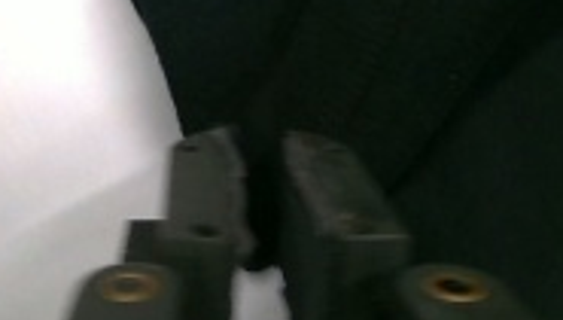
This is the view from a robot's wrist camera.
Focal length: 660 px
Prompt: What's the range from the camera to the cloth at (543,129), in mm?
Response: 163 mm

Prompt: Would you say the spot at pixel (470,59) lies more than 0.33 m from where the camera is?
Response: no

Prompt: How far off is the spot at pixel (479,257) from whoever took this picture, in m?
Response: 0.148 m

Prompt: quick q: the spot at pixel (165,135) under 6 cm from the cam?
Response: no

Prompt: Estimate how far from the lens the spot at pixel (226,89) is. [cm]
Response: 14.0 cm

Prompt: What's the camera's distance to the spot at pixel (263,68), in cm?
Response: 14.5 cm

